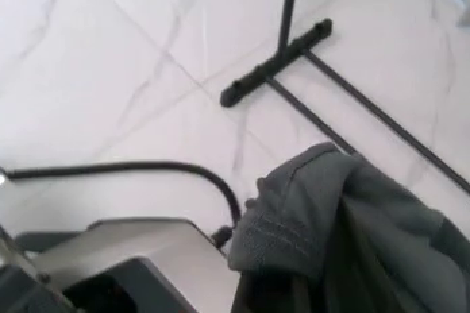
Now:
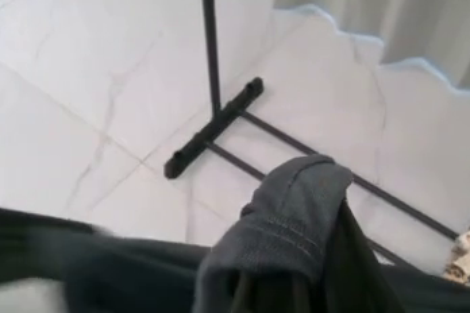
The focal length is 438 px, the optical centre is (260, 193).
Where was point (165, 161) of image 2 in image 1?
[223, 88]
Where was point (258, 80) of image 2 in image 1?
[328, 21]
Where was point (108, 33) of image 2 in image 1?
out of view
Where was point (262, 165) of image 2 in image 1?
[317, 108]
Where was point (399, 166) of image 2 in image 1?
[456, 134]
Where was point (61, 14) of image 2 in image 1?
out of view
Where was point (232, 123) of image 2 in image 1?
[295, 61]
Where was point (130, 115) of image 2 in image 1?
[193, 36]
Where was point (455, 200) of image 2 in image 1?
out of view
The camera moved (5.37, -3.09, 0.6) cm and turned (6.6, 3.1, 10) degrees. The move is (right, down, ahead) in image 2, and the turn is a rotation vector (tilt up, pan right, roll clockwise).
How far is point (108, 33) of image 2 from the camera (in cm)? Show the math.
In image 1: out of view, so can't triangulate
Depth by eye: about 138.8 cm
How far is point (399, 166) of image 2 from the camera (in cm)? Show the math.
In image 1: (456, 134)
Lens distortion: small
With the camera's turn undone = (456, 134) rotated by (-6.6, -3.1, -10) degrees = (418, 155)
Shift in x = 418 - 399 = 19 px
Pixels from centre = 418 - 260 = 158 px
Depth = (focal length * move right - pixels from centre * move ahead) / shift = (438 * 5.37 - 158 * 0.6) / 19 = (2352.06 - 94.8) / 19 = 2257.26 / 19 = 118.8 cm
